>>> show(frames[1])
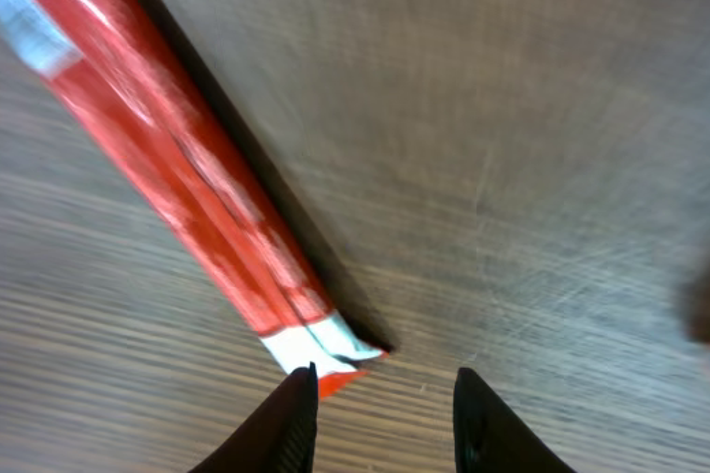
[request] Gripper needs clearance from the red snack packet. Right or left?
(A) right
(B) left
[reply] (A)
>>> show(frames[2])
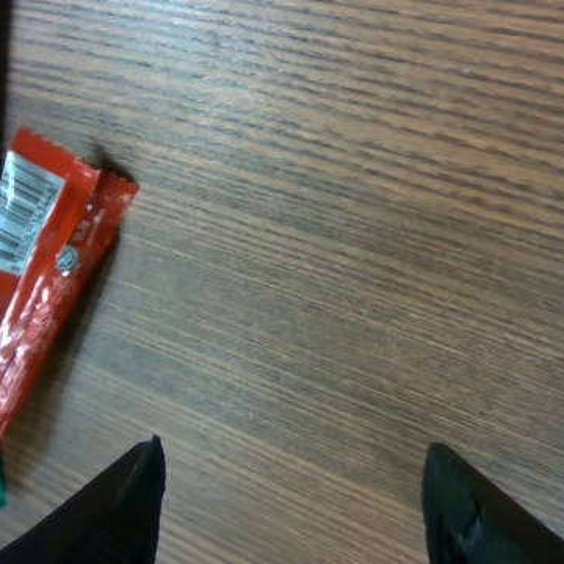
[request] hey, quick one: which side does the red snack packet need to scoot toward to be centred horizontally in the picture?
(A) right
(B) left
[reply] (A)
